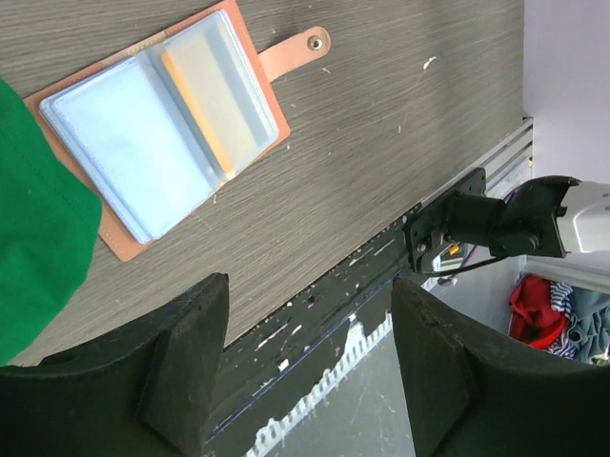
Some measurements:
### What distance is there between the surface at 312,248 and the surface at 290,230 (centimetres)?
3.4

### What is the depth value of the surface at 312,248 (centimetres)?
38.0

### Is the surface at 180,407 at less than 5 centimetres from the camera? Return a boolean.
false

